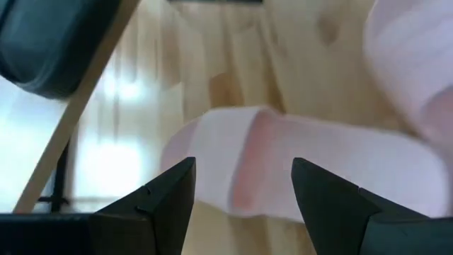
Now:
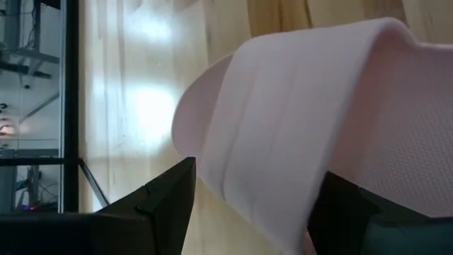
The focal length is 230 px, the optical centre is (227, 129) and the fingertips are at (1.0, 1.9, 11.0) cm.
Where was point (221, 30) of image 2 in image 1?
[192, 101]
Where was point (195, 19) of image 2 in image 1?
[175, 95]
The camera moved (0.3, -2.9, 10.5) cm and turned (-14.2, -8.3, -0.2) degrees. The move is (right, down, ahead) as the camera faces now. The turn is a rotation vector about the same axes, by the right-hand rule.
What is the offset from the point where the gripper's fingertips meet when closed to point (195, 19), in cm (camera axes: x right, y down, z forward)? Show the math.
Match in image 1: (175, 95)
Lens distortion: small, but the shift is too small to rely on once the turn is undone
Depth ≈ 21.9 cm
Right of the camera ≈ -3.2 cm
Down from the camera ≈ -10.6 cm
Offset = (right, down, depth) − fingertips = (-3.2, -10.6, 21.9) − (1.0, 1.9, 11.0) = (-4.2, -12.5, 10.9) cm
Would closing now pinch that exact spot? no
